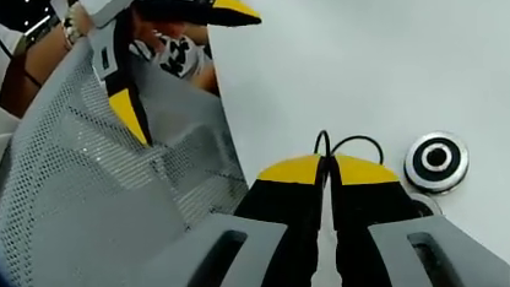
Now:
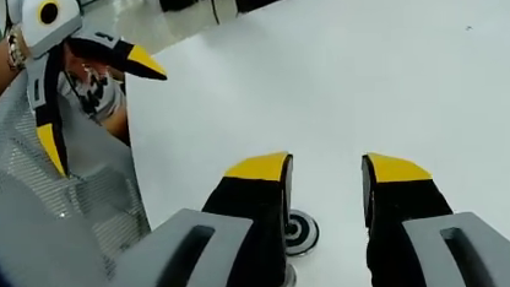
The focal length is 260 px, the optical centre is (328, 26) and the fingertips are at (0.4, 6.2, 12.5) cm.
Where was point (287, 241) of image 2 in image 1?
[431, 173]
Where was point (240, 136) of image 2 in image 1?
[340, 71]
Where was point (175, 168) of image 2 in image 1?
[274, 113]
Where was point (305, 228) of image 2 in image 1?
[456, 156]
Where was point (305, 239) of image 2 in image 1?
[455, 172]
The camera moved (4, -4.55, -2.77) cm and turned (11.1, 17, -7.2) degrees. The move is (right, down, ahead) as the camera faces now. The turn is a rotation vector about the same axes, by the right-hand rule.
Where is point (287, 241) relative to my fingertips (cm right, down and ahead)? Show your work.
Match in image 1: (431, 173)
Lens distortion: too large to triangulate
Depth ≈ 15.0 cm
Right of the camera ≈ -3.2 cm
Down from the camera ≈ 16.8 cm
Offset = (right, down, depth) - fingertips = (-3.2, 16.8, 15.0) - (0.4, 6.2, 12.5) = (-3.6, 10.6, 2.5) cm
Between the fingers? no
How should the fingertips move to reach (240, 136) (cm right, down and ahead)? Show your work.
Match in image 1: (340, 71)
Lens distortion: too large to triangulate
Depth ≈ 28.5 cm
Right of the camera ≈ -10.7 cm
Down from the camera ≈ 13.5 cm
Offset = (right, down, depth) - fingertips = (-10.7, 13.5, 28.5) - (0.4, 6.2, 12.5) = (-11.1, 7.3, 16.0) cm
Between the fingers? no
